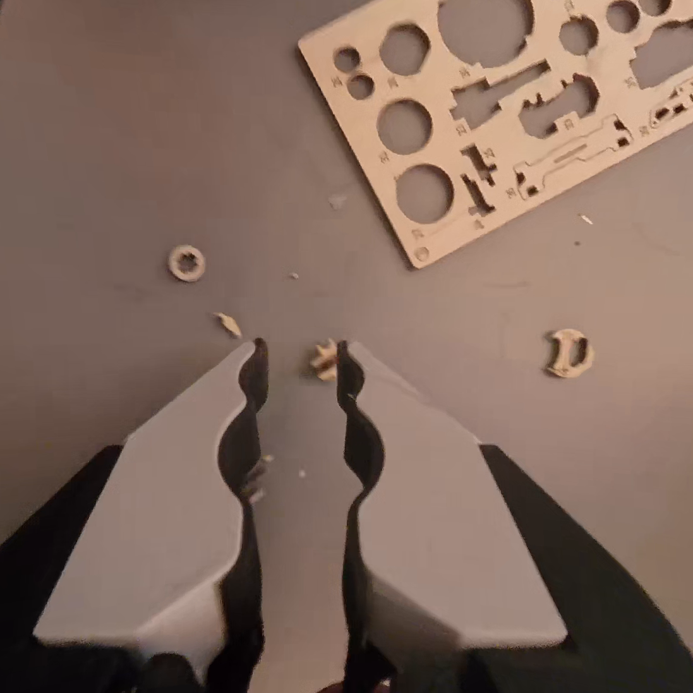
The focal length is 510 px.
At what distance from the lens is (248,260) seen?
18.5 cm

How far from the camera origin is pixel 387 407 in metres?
0.104

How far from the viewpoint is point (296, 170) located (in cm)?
19.0

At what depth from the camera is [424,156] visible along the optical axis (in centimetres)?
19.2

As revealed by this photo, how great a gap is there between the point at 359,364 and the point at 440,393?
0.078 m

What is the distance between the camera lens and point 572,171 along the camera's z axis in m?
0.200

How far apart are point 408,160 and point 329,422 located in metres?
0.098

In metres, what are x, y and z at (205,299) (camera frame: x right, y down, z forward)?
(-0.052, -0.017, 0.182)

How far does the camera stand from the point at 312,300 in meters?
0.187

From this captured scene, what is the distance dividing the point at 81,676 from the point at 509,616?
2.07 inches

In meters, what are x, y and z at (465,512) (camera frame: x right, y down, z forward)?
(0.018, 0.027, 0.080)

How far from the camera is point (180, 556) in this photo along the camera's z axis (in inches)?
2.69

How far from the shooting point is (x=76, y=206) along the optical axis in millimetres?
178

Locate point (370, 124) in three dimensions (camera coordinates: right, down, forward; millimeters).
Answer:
(7, -78, 191)

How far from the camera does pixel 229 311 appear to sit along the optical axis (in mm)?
183
